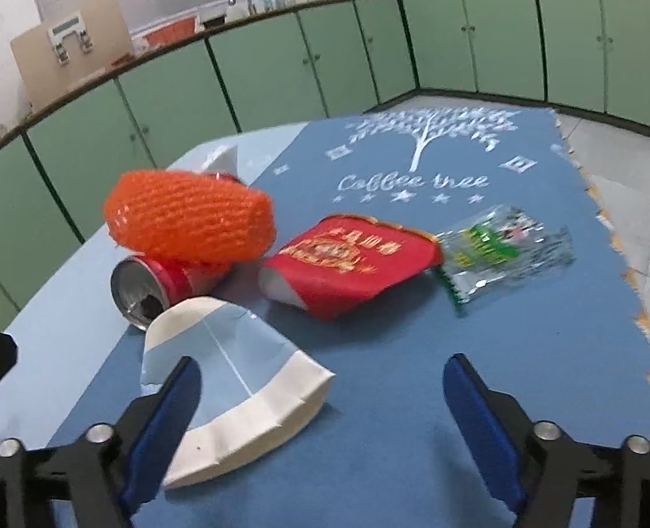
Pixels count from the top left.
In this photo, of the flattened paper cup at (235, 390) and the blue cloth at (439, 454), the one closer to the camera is the blue cloth.
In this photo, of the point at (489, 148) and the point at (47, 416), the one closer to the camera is the point at (47, 416).
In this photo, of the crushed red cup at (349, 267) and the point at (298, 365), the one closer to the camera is the point at (298, 365).
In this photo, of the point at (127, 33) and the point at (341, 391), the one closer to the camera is the point at (341, 391).
